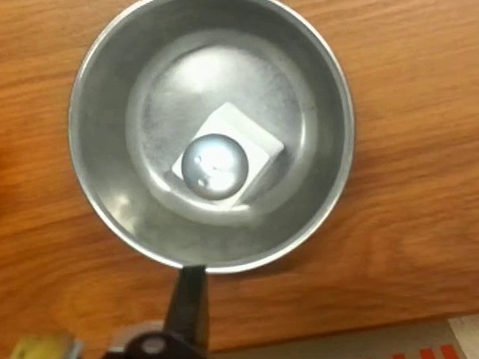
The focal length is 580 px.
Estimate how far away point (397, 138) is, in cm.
28.3
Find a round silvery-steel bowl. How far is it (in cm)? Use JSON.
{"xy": [209, 87], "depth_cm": 28.2}
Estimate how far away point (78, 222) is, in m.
0.303
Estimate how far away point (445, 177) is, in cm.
28.5
